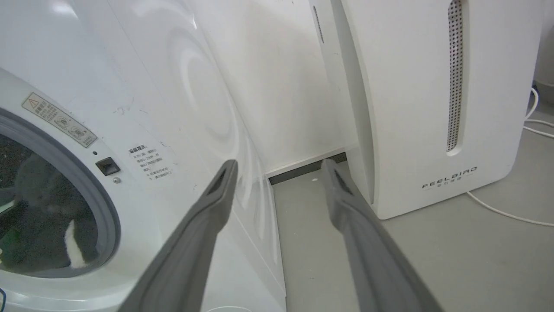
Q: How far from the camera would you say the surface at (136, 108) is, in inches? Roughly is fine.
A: about 9 inches
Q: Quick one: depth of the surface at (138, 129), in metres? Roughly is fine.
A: about 0.23 metres
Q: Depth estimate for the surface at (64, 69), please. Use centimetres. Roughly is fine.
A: about 20 centimetres
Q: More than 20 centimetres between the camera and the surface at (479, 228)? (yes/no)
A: yes
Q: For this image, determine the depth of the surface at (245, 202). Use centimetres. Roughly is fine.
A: about 46 centimetres
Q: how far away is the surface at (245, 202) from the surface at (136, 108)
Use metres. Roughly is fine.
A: about 0.29 metres
